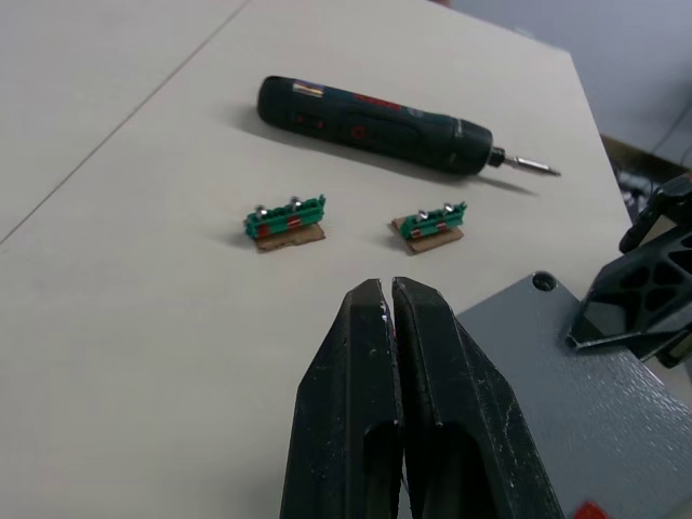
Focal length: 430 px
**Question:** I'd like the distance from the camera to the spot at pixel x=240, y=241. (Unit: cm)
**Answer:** 23.6 cm.

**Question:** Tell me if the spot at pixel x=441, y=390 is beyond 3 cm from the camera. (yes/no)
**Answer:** yes

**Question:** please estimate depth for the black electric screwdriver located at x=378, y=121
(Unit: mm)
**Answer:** About 299 mm.

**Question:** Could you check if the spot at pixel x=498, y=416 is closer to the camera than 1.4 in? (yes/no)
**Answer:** no

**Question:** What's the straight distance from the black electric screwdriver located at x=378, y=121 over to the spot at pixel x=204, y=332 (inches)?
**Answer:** Estimated: 7.5 in.

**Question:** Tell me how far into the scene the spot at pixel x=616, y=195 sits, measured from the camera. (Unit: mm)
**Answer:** Close to 390 mm.

